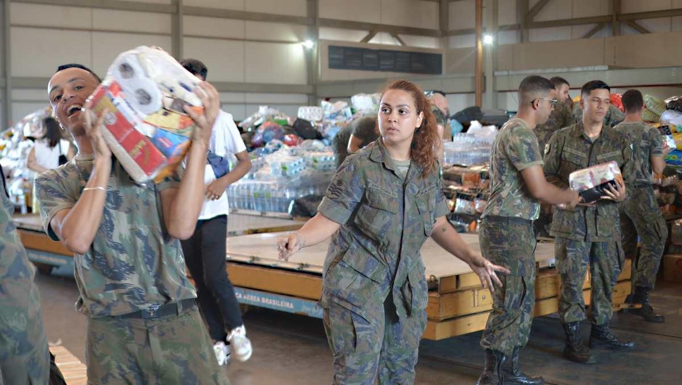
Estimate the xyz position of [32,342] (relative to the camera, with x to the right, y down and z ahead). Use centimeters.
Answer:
(-65, 32, 173)

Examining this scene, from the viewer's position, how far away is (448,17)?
23.3 m

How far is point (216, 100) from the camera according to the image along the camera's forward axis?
204 cm

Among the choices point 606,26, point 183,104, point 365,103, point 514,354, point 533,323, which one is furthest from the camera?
point 606,26

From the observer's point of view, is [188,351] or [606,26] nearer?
[188,351]

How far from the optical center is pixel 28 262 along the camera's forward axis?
178 cm

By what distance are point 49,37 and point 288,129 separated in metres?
8.75

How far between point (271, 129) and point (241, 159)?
6.45m

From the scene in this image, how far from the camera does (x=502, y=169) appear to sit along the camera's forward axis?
13.9 feet

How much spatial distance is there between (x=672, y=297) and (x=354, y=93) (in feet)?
45.3

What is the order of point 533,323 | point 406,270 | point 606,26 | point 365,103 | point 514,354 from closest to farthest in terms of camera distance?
point 406,270
point 514,354
point 533,323
point 365,103
point 606,26

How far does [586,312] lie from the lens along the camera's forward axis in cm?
543

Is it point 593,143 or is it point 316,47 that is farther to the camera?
point 316,47

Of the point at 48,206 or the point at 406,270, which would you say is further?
the point at 406,270

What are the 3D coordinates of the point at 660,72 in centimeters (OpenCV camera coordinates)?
(487, -182, 1247)

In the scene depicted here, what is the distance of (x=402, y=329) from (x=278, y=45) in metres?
18.5

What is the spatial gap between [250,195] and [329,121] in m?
3.40

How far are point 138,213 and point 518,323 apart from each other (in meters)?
2.66

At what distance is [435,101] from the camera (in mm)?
6270

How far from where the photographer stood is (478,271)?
10.7ft

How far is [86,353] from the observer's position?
2176mm

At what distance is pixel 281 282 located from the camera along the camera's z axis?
5367 millimetres

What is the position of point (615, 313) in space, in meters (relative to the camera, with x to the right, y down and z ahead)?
(2.16, 0.95, 6.43)
